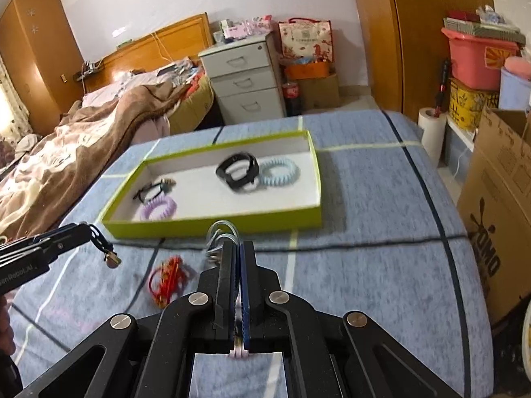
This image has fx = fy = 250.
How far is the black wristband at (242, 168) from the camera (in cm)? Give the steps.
Real size ≈ 5.0 cm
Opposite edges: (224, 181), (256, 159)
Size in pixels = √((256 - 224)² + (181 - 159)²) = 39 px
Distance = focal length · real size / size in pixels = 250 · 5.0 / 39 = 32.1 cm
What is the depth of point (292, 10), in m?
1.363
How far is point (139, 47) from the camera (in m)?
1.723
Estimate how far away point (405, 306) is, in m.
0.147
